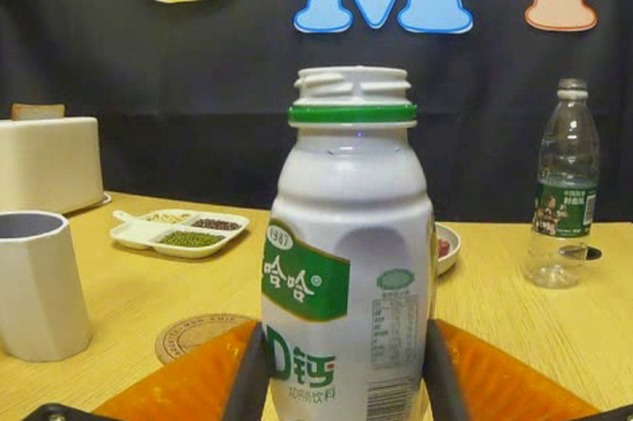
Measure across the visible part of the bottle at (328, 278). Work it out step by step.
Actual span ≈ 4.7 cm
Edges: (263, 274), (431, 285)
Span in pixels = √((431 - 263)² + (285 - 274)²) = 168 px
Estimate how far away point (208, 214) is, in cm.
59.0
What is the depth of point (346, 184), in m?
0.11
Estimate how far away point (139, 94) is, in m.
0.92
